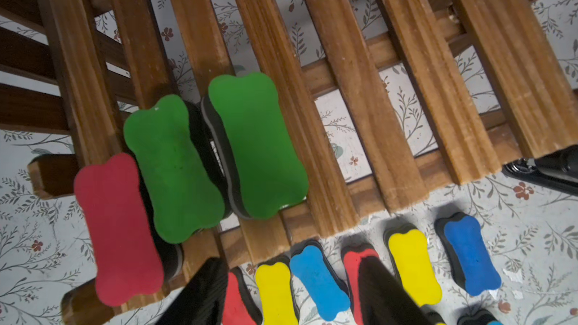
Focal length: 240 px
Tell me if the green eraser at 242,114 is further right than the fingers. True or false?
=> false
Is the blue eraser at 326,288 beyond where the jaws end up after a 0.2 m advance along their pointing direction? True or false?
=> false
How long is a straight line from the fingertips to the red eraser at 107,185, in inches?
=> 4 in
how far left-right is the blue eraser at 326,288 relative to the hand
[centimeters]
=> right: 4 cm
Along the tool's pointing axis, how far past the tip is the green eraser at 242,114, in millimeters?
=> 56 mm
